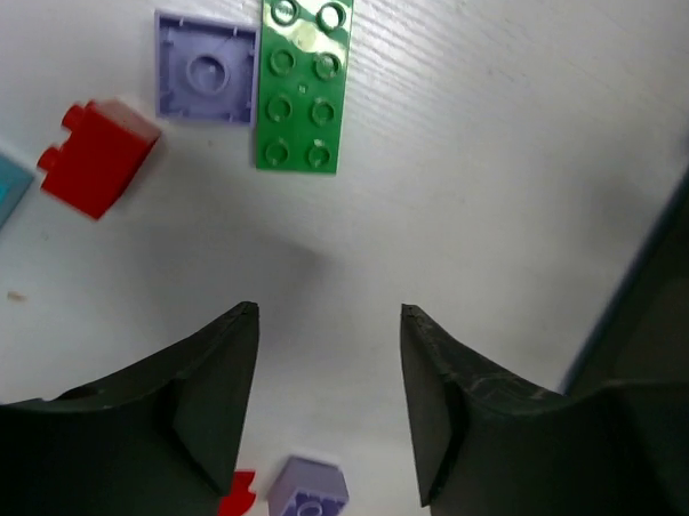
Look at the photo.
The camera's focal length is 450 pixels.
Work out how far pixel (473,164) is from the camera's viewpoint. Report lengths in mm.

It's 200 mm away.

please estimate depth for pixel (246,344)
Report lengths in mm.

Around 135 mm.

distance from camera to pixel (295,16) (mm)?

Its depth is about 155 mm.

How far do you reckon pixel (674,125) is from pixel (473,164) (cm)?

About 10.4 cm apart.

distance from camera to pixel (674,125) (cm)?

The camera is 21.4 cm from pixel (674,125).

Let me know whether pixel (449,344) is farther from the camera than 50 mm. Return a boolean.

true

